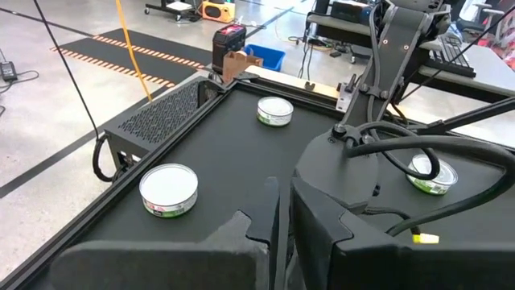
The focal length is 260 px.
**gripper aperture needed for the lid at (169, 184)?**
8.6 cm

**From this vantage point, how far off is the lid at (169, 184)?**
40.4 cm

